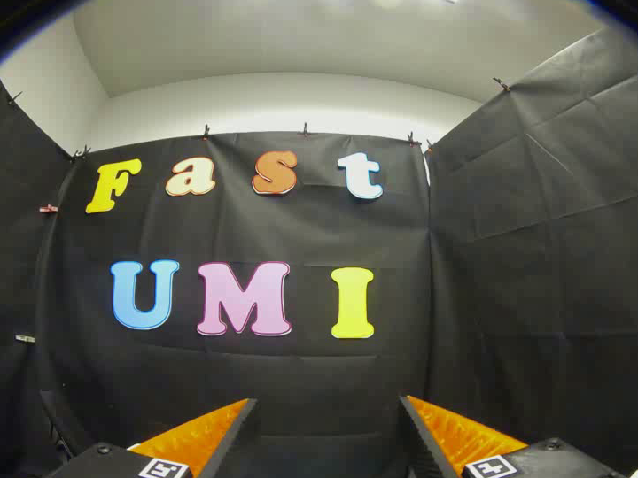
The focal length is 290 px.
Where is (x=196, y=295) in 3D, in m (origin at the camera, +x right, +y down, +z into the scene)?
(-0.484, 0.239, 1.025)

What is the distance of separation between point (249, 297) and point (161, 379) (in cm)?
55.2

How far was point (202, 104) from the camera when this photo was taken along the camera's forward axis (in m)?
1.783

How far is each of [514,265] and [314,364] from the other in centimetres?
80.8

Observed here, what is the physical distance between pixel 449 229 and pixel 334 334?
673 millimetres

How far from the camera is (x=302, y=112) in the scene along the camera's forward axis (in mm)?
1806

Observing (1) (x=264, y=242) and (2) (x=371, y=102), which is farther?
(2) (x=371, y=102)

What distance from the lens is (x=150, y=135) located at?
1459 millimetres

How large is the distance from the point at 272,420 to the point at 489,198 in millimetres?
1257

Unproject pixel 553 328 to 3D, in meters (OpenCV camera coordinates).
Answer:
(0.632, 0.253, 0.533)

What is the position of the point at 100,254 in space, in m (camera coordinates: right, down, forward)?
(-1.001, 0.039, 1.016)

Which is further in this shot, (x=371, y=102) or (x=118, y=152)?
(x=371, y=102)

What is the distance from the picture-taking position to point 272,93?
1869 mm

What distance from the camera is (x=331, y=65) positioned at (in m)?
1.956

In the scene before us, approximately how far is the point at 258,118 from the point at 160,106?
950 millimetres

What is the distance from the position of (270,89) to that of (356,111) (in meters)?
0.685

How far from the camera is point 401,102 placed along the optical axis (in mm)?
1986

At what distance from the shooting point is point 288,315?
1027 millimetres

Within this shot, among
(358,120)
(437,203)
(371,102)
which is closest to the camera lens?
(437,203)

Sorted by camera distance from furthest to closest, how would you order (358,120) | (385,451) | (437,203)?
1. (358,120)
2. (437,203)
3. (385,451)

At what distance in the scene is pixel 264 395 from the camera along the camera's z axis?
0.901 m

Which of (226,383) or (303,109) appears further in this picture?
(303,109)

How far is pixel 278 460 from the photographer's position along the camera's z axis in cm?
78.6
